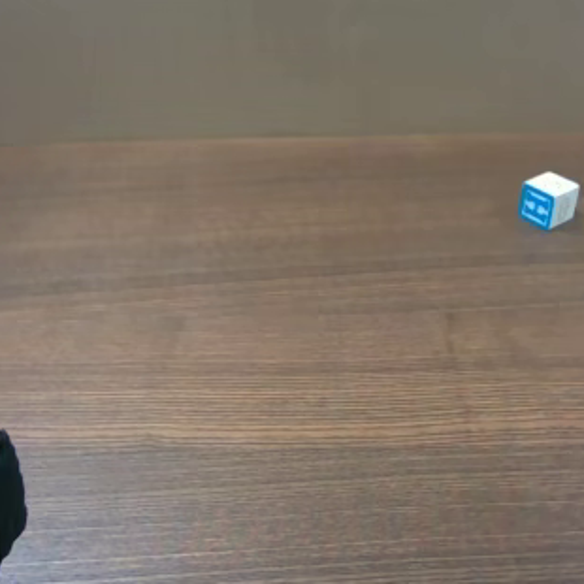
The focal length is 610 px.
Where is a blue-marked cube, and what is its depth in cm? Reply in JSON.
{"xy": [551, 191], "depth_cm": 45.6}
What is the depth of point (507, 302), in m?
0.396
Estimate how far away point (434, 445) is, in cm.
30.3
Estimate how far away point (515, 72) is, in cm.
59.5
